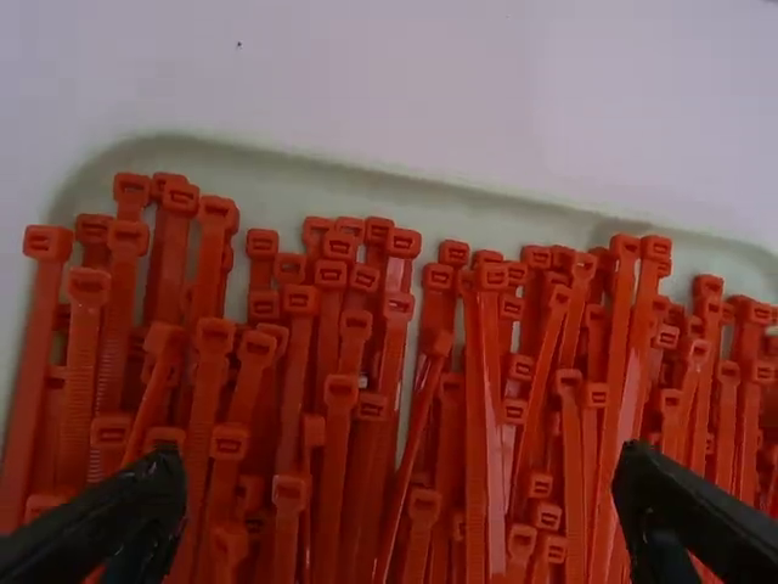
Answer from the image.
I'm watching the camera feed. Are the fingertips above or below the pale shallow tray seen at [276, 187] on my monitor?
Below.
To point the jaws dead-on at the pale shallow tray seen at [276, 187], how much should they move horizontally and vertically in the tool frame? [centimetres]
Left 3.8 centimeters / up 3.8 centimeters.
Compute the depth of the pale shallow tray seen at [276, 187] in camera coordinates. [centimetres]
14.6 centimeters.
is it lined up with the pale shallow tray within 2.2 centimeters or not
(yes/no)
No.
